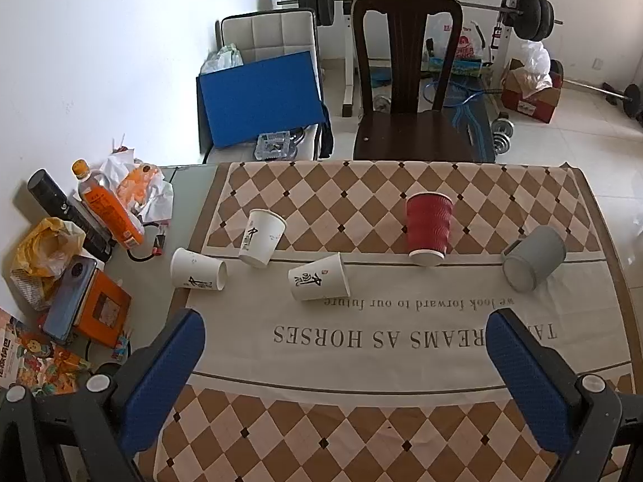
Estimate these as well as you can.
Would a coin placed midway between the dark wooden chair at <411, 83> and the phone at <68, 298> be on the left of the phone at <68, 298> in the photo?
no

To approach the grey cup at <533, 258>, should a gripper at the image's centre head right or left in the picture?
right

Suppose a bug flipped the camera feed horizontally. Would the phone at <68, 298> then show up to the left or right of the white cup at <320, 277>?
right

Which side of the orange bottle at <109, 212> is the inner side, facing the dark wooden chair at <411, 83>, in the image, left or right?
right

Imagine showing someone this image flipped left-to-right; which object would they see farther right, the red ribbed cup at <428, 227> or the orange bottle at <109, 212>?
the orange bottle

